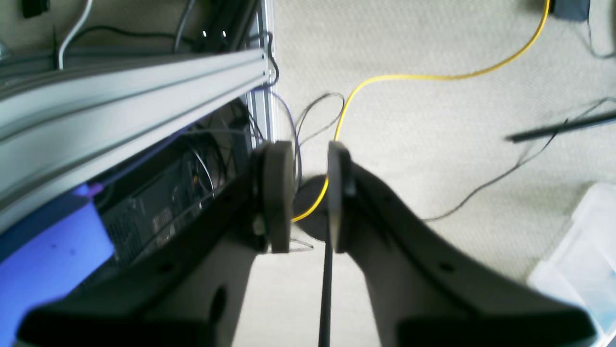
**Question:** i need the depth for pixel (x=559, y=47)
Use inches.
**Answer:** Approximately 20.7 in.

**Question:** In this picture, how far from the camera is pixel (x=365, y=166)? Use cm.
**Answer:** Estimated at 70.4 cm.

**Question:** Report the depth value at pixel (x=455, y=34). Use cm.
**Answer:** Its depth is about 53.8 cm.

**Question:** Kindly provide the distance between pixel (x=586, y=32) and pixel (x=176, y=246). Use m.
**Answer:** 0.788 m or so.

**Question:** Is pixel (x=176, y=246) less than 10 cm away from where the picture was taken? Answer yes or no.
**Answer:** yes

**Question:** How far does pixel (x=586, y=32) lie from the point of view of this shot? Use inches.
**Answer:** Depth: 20.0 in.

